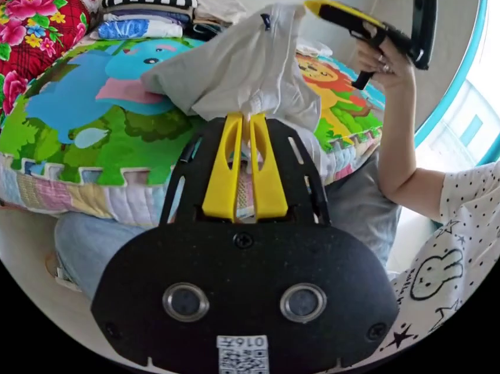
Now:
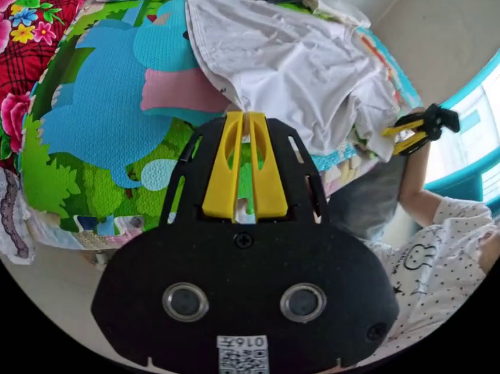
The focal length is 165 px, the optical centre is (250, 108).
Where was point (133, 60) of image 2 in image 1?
[103, 73]
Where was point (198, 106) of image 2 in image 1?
[135, 99]
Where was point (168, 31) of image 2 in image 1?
[135, 59]
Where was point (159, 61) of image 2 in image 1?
[120, 74]
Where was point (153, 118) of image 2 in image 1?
[102, 104]
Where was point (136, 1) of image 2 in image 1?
[118, 40]
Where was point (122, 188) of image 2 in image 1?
[62, 143]
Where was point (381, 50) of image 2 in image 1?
[345, 71]
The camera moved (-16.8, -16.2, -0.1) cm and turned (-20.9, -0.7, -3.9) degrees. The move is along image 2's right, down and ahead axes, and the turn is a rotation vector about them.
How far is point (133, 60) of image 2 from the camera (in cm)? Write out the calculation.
In image 1: (103, 73)
Lens distortion: too large to triangulate
Estimated depth ~ 33.0 cm
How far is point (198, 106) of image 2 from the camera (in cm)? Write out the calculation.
In image 1: (135, 99)
Lens distortion: too large to triangulate
Estimated depth ~ 32.0 cm
